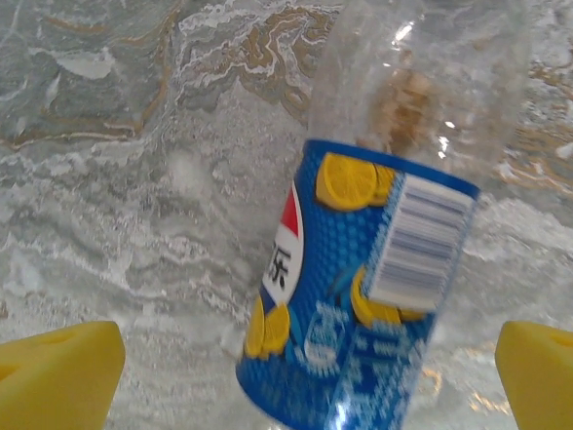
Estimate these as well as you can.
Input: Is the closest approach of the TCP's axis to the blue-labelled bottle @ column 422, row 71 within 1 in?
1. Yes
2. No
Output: 2. No
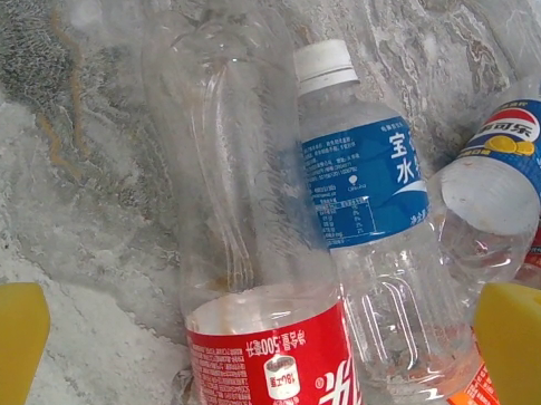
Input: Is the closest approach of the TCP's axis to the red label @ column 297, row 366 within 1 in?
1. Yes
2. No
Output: 2. No
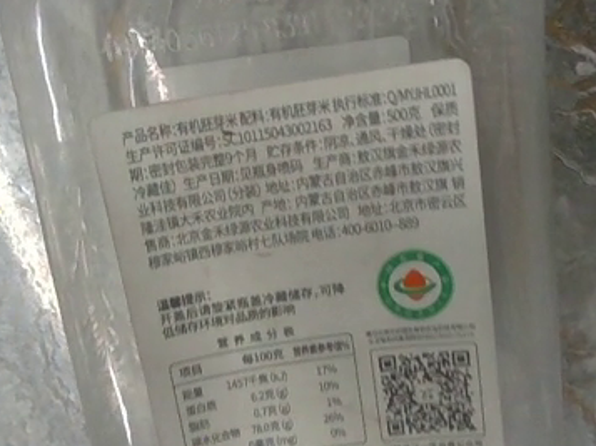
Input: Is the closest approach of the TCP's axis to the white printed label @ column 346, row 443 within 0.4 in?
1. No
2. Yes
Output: 1. No
